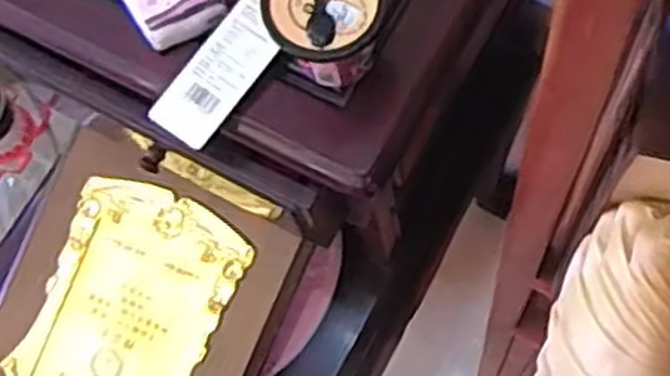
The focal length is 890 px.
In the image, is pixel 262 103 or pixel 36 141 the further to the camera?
pixel 36 141

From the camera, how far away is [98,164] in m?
0.78

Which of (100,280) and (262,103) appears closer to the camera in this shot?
(262,103)

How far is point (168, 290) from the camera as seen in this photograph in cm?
76.1

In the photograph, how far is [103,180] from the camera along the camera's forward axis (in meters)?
0.77

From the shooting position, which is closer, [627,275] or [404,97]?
[627,275]

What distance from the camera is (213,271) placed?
0.75 m

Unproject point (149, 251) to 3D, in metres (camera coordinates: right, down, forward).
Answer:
(-0.154, 0.054, 0.764)

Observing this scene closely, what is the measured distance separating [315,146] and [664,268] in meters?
0.29

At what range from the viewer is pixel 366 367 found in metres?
0.82

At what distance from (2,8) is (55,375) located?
303mm

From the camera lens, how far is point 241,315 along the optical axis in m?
0.74

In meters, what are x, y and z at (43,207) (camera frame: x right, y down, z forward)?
(-0.247, 0.017, 0.792)

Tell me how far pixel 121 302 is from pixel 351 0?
0.37 meters

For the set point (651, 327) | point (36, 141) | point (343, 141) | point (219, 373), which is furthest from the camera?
point (36, 141)

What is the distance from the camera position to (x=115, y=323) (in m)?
0.77

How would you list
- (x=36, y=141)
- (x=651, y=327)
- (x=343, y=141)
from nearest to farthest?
(x=651, y=327) → (x=343, y=141) → (x=36, y=141)

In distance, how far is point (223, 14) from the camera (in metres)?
0.60

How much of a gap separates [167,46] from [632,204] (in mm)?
354

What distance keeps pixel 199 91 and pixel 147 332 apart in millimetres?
265

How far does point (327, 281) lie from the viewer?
2.609 ft

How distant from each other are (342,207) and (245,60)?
14.4 cm

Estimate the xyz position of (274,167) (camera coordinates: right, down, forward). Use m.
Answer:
(-0.040, -0.014, 0.607)
